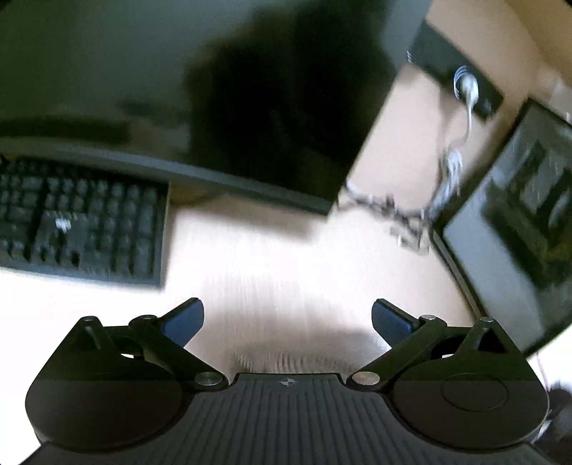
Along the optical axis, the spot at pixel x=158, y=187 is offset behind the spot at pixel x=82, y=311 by 3.3 in.
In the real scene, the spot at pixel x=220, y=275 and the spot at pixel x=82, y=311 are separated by 5.8 in, point to point.
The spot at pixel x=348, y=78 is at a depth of 7.6 in.
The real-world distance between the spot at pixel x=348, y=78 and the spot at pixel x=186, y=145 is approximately 5.8 in.
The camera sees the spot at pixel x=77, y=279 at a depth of 7.5 in.
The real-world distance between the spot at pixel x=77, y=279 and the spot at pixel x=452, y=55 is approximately 24.0 in.
